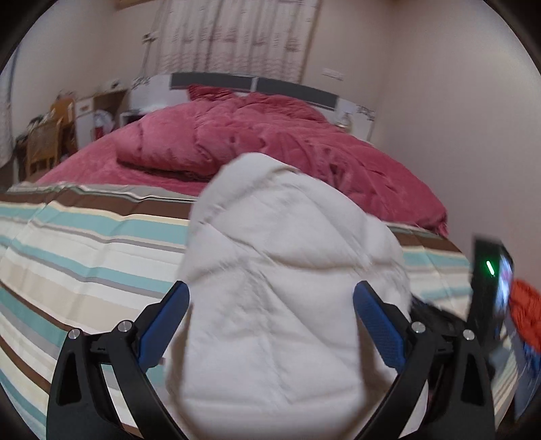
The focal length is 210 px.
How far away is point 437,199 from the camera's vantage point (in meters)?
0.552

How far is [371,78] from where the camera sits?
73.40 inches

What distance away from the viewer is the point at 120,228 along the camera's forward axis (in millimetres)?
254

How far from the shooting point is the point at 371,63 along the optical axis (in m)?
1.737

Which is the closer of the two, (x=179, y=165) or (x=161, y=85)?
(x=179, y=165)

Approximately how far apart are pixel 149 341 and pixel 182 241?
8.77 inches

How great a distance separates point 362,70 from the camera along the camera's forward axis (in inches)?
71.49

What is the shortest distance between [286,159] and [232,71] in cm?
196.8

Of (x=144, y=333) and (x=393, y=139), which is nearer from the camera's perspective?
(x=144, y=333)

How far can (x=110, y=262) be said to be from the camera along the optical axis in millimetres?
206

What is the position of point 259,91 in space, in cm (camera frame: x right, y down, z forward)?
(-10.2, -146.2, 189.9)

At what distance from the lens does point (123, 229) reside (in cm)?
25.6

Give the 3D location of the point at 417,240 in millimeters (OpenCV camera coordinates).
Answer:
(387, 37, 438)

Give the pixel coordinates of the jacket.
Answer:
[287, 271]

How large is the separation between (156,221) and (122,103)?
2.621 meters

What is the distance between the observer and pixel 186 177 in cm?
58.6

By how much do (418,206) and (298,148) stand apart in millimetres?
430

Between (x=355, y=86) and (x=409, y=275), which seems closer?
(x=409, y=275)
